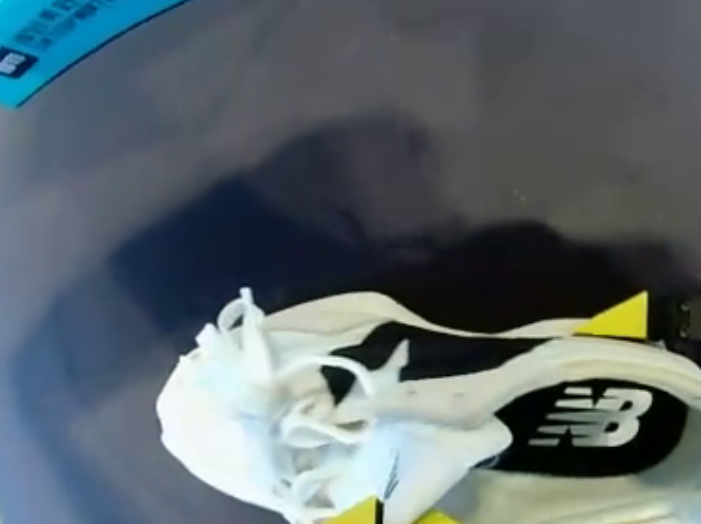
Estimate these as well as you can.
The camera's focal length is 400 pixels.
(1) How far from the camera would you say the spot at [396, 296] is, in millimetres?
Solution: approximately 215 mm
(2) For the log: distance between the spot at [379, 89] and the spot at [633, 494], in millimetres?
Solution: approximately 247 mm
(3) Is it the spot at [292, 55] or the spot at [593, 394] that's farther from the camera?
Solution: the spot at [292, 55]
(4) how far away is the spot at [379, 89] from the camera in this shot
Use millimetres.
Solution: approximately 224 mm
(5) Estimate how far from the lens the spot at [518, 481] is. Use millimetres.
Solution: approximately 147 mm
